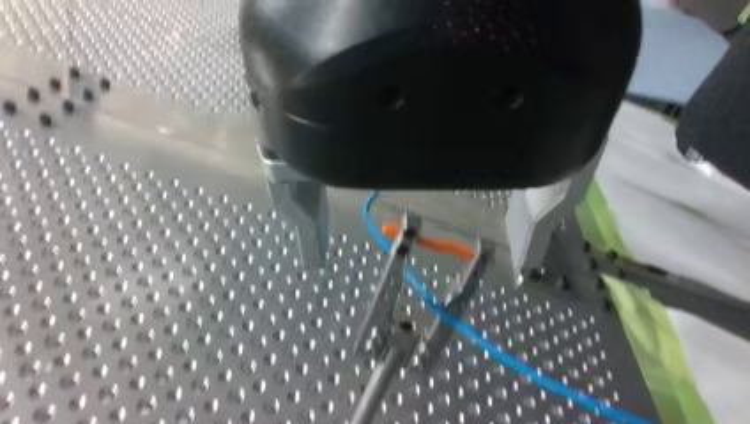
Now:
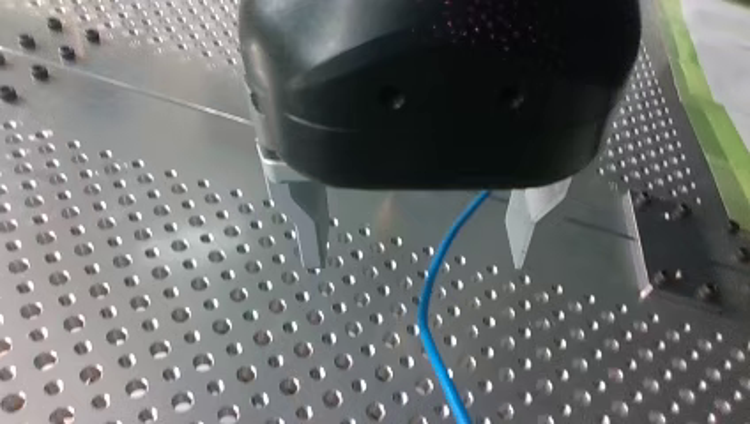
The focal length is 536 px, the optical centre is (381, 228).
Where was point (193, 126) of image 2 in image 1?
[188, 154]
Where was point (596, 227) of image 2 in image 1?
[487, 239]
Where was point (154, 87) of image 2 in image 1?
[156, 125]
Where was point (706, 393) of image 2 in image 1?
[557, 340]
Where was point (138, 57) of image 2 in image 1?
[142, 104]
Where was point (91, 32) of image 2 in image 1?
[102, 80]
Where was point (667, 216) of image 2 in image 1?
hidden
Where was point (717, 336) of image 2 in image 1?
[568, 310]
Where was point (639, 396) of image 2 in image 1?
[510, 339]
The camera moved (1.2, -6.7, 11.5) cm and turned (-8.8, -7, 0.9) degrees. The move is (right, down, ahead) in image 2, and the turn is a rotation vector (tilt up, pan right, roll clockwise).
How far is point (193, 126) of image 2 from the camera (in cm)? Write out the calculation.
Same point in image 1: (188, 154)
Lens distortion: small
Corrected for the turn = (188, 154) rotated by (8.8, 7, -0.9) degrees = (253, 74)
Shift in x = 253 - 193 = 60 px
Pixels from centre = 253 - 381 = -128 px
Depth = (focal length × move right - pixels from centre × move ahead) / shift = (536 × 1.2 - (-128) × 11.5) / 60 = (643.2 - (-1472)) / 60 = 2115.2 / 60 = 35.3 cm
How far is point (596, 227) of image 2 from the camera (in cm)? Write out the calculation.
Same point in image 1: (487, 239)
Lens distortion: small
Corrected for the turn = (487, 239) rotated by (8.8, 7, -0.9) degrees = (558, 153)
Shift in y = 153 - 227 = -74 px
Pixels from centre = 153 - 228 = -75 px
Depth = (focal length × move down - pixels from centre × move ahead) / shift = (536 × (-6.7) - (-75) × 11.5) / (-74) = (-3591.2 - (-862.5)) / (-74) = -2728.7 / (-74) = 36.9 cm
